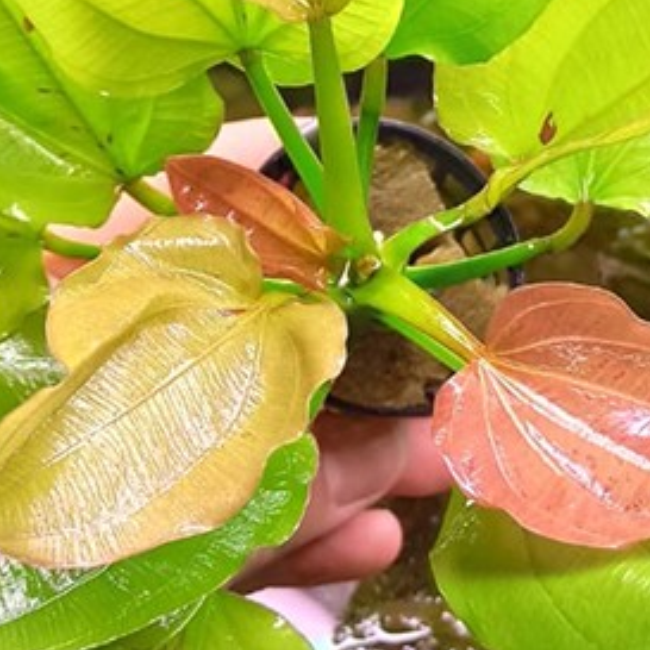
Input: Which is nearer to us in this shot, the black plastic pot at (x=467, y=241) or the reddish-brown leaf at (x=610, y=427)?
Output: The reddish-brown leaf is the nearer one.
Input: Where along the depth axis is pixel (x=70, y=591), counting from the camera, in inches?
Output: That's 16.5in.
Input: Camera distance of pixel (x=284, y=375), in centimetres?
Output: About 39.9cm.
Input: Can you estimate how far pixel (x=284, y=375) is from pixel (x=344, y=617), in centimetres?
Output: They're about 19.7cm apart.
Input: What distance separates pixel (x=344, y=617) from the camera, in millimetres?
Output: 580mm or so.
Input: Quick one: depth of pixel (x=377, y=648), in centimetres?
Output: Roughly 57.0cm.
